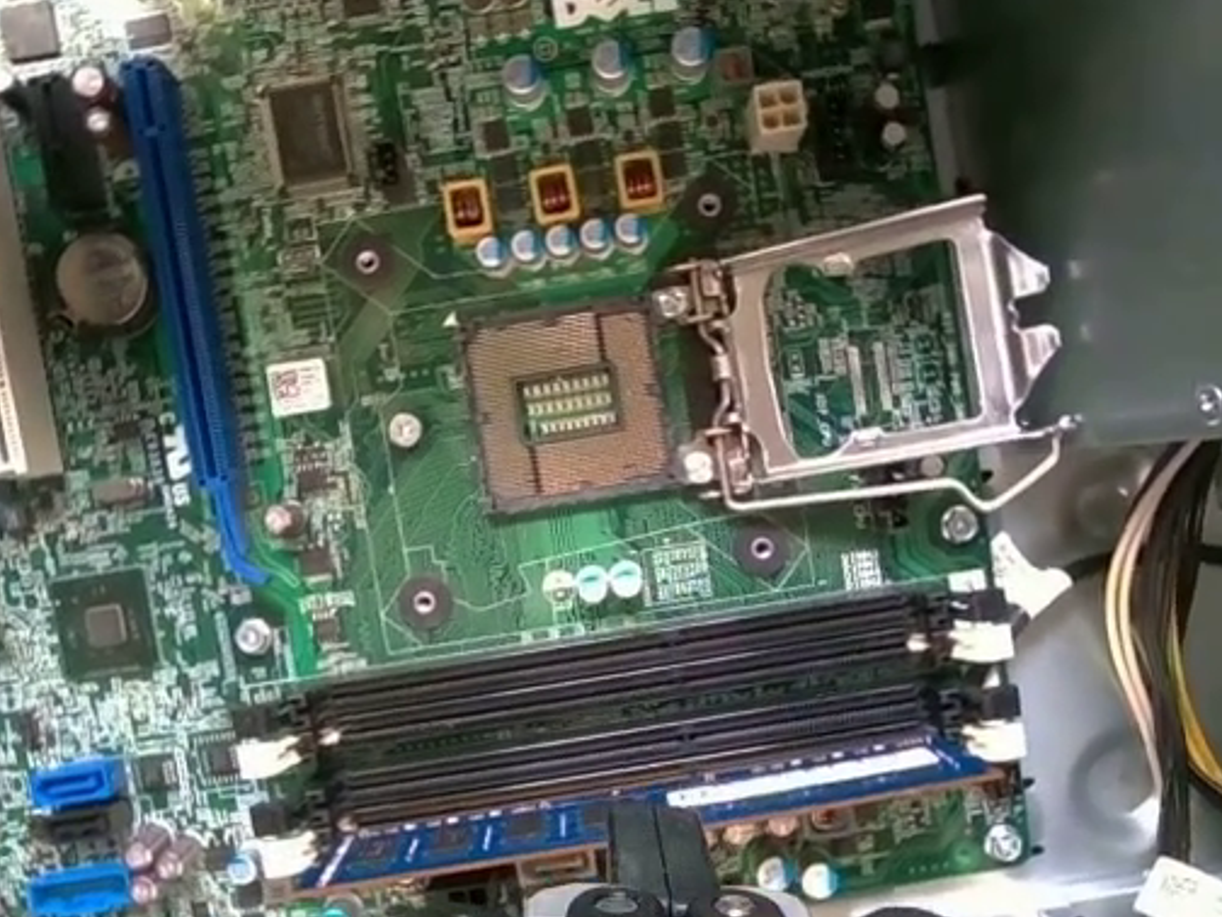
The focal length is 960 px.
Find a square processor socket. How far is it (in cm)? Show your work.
Pixel: (566, 384)
Opposite edges: (552, 312), (584, 501)
Apparent size = sqrt((584 - 552)^2 + (501 - 312)^2) = 192 px
Physical size ≈ 4.1 cm
Distance = focal length * physical size / apparent size = 960 * 4.1 / 192 = 20.5 cm
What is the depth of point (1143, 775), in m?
0.223
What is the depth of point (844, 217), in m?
0.206
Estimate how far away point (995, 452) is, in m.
0.217
